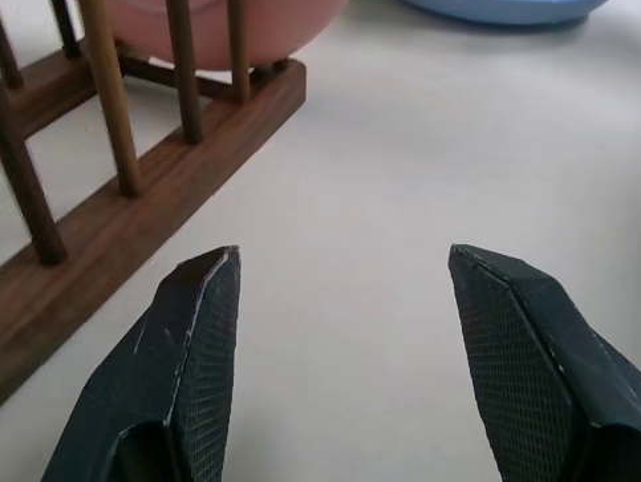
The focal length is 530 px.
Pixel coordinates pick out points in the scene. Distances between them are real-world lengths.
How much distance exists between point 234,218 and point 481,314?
13.8 cm

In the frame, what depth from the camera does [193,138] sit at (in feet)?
0.684

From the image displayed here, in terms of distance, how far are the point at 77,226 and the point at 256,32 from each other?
116mm

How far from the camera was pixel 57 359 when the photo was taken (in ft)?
0.519

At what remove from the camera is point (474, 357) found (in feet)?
0.315

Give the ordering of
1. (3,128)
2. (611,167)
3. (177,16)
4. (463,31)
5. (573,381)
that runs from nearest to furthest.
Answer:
1. (573,381)
2. (3,128)
3. (177,16)
4. (611,167)
5. (463,31)

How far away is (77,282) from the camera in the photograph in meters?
0.156

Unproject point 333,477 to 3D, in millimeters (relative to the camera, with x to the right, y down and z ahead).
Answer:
(3, 60, 134)

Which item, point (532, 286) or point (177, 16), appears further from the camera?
point (177, 16)

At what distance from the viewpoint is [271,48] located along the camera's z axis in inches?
9.25

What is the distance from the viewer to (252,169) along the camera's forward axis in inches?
9.28

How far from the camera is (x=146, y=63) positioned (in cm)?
27.2

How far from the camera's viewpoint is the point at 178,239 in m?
0.200

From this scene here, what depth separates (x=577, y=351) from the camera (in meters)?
0.067

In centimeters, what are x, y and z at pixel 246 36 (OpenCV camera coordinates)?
(-3.2, -8.8, 21.9)

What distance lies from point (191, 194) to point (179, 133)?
0.030 metres

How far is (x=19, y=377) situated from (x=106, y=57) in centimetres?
9.7

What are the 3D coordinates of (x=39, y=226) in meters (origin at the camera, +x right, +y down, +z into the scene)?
(-0.083, -0.004, 0.149)

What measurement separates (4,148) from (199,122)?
88 mm

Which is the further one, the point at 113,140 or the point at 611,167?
the point at 611,167

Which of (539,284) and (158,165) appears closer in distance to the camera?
(539,284)

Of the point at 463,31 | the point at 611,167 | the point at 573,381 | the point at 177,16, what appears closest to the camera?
the point at 573,381
